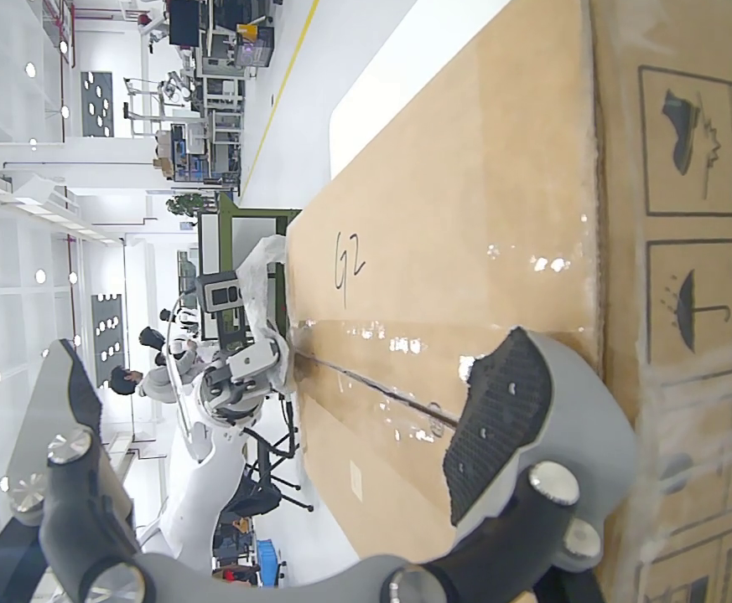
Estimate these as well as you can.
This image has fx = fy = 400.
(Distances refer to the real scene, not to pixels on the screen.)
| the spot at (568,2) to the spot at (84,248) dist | 6985 millimetres |
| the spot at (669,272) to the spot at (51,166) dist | 6489 millimetres |
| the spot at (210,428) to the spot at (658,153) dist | 422 millimetres |
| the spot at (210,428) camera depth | 406 millimetres |
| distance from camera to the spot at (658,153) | 98 millimetres |
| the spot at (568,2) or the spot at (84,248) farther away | The spot at (84,248) |
